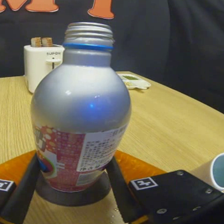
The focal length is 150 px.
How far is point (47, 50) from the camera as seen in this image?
1.044 feet

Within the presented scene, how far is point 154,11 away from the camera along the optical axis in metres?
0.634

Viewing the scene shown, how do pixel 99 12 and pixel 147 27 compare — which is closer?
pixel 99 12

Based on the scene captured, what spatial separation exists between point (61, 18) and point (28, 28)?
0.136 m

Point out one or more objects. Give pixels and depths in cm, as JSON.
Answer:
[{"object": "uncapped silver bottle", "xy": [80, 112], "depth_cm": 7.7}, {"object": "orange mat", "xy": [4, 172], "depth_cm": 8.3}, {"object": "dark round coaster", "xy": [71, 196], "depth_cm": 13.4}, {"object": "white toaster", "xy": [41, 65], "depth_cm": 33.1}]

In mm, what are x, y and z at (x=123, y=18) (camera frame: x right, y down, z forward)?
(88, -477, 576)

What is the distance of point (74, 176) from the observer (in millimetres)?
108

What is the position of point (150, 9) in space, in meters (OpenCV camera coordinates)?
(0.254, -0.591, 0.612)

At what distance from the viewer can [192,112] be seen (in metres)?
0.453

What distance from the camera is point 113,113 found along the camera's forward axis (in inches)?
3.36

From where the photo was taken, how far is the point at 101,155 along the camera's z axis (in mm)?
102

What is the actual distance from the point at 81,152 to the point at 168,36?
0.940 metres

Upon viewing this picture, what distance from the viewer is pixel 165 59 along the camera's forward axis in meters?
0.847

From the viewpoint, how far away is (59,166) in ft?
0.326

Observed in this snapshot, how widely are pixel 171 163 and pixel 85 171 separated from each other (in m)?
0.182

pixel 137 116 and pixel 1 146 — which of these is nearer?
pixel 1 146

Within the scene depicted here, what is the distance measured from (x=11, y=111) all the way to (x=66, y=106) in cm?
27.3

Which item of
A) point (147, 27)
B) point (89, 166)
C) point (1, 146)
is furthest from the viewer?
point (147, 27)
